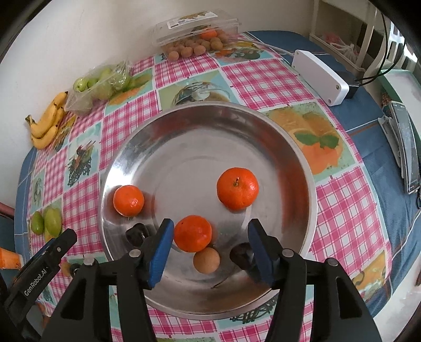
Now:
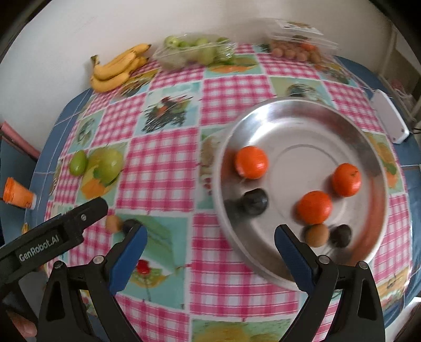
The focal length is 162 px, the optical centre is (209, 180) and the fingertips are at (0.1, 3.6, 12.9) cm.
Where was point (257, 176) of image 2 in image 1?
[136, 212]
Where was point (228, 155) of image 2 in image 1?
[109, 199]
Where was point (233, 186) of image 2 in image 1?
[120, 226]
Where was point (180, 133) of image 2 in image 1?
[88, 182]
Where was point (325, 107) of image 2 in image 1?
[204, 105]
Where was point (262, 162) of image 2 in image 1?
[133, 198]
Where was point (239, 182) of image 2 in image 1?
[125, 221]
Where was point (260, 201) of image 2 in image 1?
[137, 237]
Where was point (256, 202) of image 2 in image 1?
[133, 238]
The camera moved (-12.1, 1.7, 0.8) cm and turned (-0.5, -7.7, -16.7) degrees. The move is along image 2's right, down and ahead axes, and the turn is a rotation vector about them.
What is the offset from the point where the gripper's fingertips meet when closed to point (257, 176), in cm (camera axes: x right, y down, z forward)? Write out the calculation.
Match in image 1: (136, 212)
Lens distortion: too large to triangulate
Estimated depth ≈ 16.7 cm
Right of the camera ≈ 5.1 cm
Down from the camera ≈ -0.5 cm
Offset = (right, down, depth) − fingertips = (5.1, -0.5, 16.7) − (0.1, 3.6, 12.9) = (5.0, -4.1, 3.8) cm
Is that point where the fingertips would close? no
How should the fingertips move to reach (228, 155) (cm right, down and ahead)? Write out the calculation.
Match in image 1: (109, 199)
Lens distortion: too large to triangulate
Estimated depth ≈ 17.7 cm
Right of the camera = (x − centre x) × depth / focal length = (228 − 209) × 17.7 / 162 = 2.1 cm
Down from the camera = (y − centre y) × depth / focal length = (155 − 180) × 17.7 / 162 = -2.7 cm
Offset = (right, down, depth) − fingertips = (2.1, -2.7, 17.7) − (0.1, 3.6, 12.9) = (2.0, -6.3, 4.8) cm
Is that point where the fingertips would close? no
